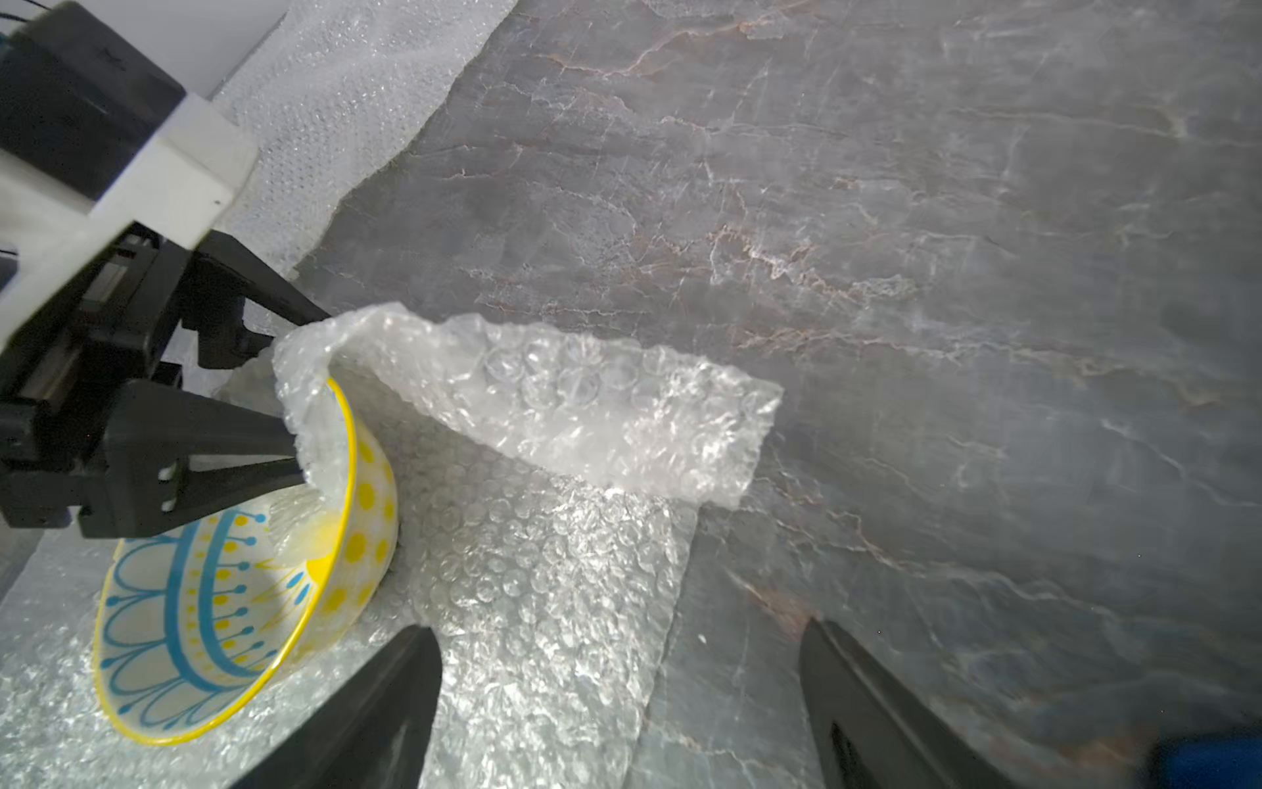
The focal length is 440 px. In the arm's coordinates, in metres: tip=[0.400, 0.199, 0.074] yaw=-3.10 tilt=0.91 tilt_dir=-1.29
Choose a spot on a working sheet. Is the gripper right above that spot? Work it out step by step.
Working sheet: pixel (546, 580)
Going straight down, the gripper lands at: (676, 628)
Gap right in the image: about -0.051 m
Gap up in the image: about 0.014 m
Image right, in the arm's axes = (cos(yaw), sin(yaw)) = (cos(-3.10), sin(-3.10)) = (-0.999, -0.042)
Image up, in the arm's axes = (-sin(yaw), cos(yaw)) = (0.042, -0.999)
Move = gap right * image right + gap up * image up = -0.051 * (-0.999, -0.042) + 0.014 * (0.042, -0.999) = (0.052, -0.012) m
New position = tip + move = (0.400, 0.199) + (0.052, -0.012) = (0.452, 0.187) m
Distance to move = sqrt(0.052^2 + (-0.012)^2) = 0.053 m
Lined up (within 0.02 m)? 0.053 >= 0.02, so no
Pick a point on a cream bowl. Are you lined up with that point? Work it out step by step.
Cream bowl: pixel (225, 615)
Going straight down, the gripper lands at: (676, 628)
Gap right in the image: about -0.184 m
Gap up in the image: about 0.001 m
Image right, in the arm's axes = (cos(yaw), sin(yaw)) = (cos(-3.10), sin(-3.10)) = (-0.999, -0.042)
Image up, in the arm's axes = (-sin(yaw), cos(yaw)) = (0.042, -0.999)
Move = gap right * image right + gap up * image up = -0.184 * (-0.999, -0.042) + 0.001 * (0.042, -0.999) = (0.184, 0.007) m
New position = tip + move = (0.400, 0.199) + (0.184, 0.007) = (0.584, 0.206) m
Distance to move = sqrt(0.184^2 + 0.007^2) = 0.184 m
Lined up (within 0.02 m)? 0.184 >= 0.02, so no
